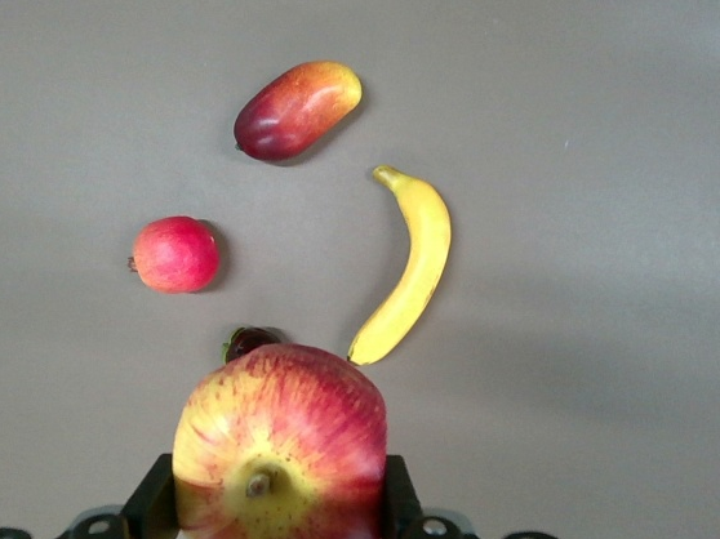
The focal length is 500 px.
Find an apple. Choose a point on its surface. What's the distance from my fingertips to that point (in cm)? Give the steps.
Where the fingertips would meet: pixel (279, 493), depth ≈ 16.4 cm
Apple: pixel (279, 450), depth ≈ 13.3 cm
Ahead = object depth - fingertip depth = 13.3 - 16.4 = -3.1 cm
Right of the fingertips ≈ 0.2 cm
Down from the fingertips ≈ -2.3 cm
Straight-line distance = √(ahead² + right² + down²) = √((-3.1)² + 0.2² + (-2.3)²) = 3.9 cm
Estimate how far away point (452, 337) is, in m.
0.493
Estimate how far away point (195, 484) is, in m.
0.137
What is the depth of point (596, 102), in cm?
44.6
